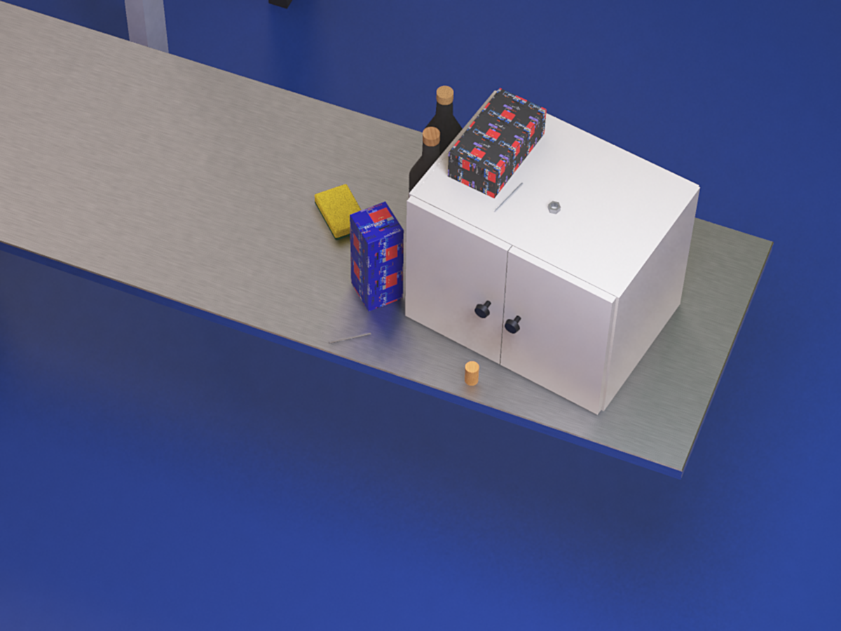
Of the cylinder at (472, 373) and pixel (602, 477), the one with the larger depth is pixel (602, 477).
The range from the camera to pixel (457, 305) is 4.05 m.
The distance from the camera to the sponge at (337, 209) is 4.29 m.
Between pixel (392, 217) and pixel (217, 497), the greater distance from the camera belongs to pixel (217, 497).
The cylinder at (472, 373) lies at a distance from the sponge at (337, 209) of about 0.45 m.
